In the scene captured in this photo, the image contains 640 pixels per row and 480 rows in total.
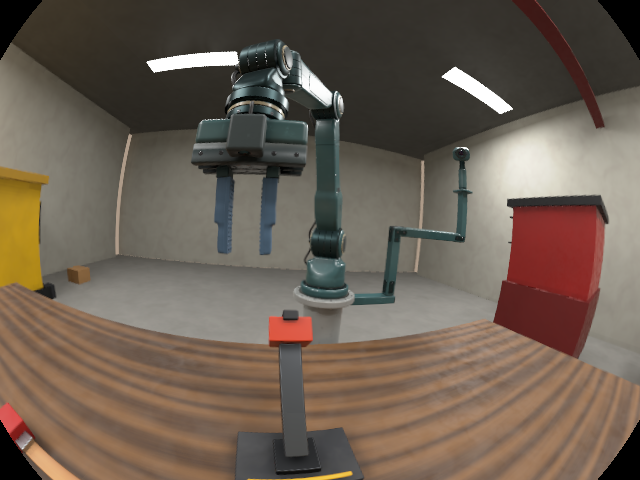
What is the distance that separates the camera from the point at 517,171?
2.732 m

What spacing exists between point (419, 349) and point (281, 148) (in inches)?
21.16

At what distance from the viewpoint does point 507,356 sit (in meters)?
0.365

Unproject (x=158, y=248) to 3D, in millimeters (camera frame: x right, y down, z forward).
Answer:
(-4235, 223, 4725)

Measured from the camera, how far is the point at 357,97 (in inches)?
131.09

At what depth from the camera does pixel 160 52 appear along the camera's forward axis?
172.5cm

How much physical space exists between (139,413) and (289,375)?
9.97 inches

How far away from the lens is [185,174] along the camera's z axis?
15.595 feet

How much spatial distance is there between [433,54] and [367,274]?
4.900 m

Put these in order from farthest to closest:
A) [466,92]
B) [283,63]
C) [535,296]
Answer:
[466,92] → [535,296] → [283,63]

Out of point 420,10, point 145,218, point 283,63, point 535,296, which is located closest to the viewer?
point 283,63

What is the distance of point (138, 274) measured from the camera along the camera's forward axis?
3160mm

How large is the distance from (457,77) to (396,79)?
0.950 metres

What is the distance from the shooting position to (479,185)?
12.185ft

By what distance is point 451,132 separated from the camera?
3907 mm

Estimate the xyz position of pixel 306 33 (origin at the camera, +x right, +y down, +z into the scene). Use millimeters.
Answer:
(-164, -2511, 1854)

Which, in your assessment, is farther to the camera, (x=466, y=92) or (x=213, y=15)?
(x=466, y=92)

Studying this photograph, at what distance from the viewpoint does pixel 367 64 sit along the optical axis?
2.383 metres

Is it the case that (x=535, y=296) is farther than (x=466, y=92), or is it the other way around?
(x=466, y=92)

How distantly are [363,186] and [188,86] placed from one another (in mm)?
4778

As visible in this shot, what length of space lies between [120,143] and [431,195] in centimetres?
839.2

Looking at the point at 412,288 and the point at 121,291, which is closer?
the point at 121,291

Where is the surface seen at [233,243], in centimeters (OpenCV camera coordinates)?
(-212.9, 8.6, 516.1)
